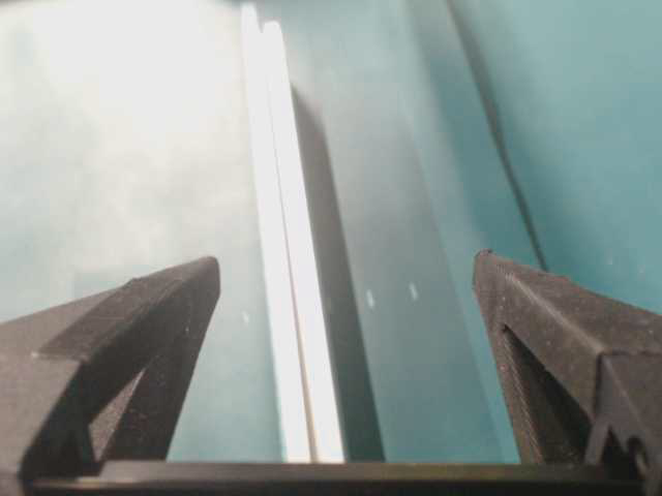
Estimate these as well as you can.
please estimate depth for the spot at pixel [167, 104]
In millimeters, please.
591 millimeters.
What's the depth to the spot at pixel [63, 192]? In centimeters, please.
54.6 centimeters.
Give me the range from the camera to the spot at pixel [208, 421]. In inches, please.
16.8 inches.
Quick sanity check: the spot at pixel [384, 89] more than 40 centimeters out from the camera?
Yes.
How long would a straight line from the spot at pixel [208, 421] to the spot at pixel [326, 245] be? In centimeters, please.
15.0 centimeters.
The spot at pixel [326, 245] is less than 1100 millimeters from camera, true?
Yes.
